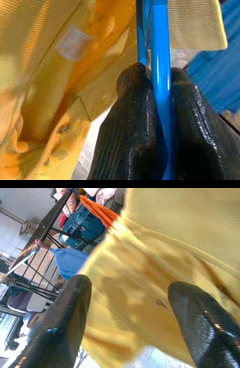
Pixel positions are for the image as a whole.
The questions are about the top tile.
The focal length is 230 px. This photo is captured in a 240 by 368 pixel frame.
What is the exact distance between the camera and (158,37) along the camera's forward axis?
0.257 feet

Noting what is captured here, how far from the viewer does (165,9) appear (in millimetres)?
84

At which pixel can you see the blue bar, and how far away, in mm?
[161,7], 83 mm

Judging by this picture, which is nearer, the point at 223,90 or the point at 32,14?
the point at 32,14

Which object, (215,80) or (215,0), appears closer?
(215,0)

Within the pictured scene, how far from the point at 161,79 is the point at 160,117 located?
13mm

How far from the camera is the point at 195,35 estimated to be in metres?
0.12

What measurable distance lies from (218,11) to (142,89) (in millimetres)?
63

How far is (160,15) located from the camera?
82 millimetres

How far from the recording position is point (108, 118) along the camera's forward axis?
0.07 m

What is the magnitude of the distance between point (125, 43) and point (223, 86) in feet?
2.26

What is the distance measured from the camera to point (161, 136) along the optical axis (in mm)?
68

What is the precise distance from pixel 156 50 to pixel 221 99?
0.83 m

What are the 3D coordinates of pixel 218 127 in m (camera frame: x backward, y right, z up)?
(-0.063, 0.028, -0.011)

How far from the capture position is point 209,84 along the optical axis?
0.74 metres

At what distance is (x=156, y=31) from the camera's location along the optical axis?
0.08 meters

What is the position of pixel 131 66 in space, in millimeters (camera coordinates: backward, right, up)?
(-99, 5, 10)

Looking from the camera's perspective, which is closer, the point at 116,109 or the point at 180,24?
the point at 116,109
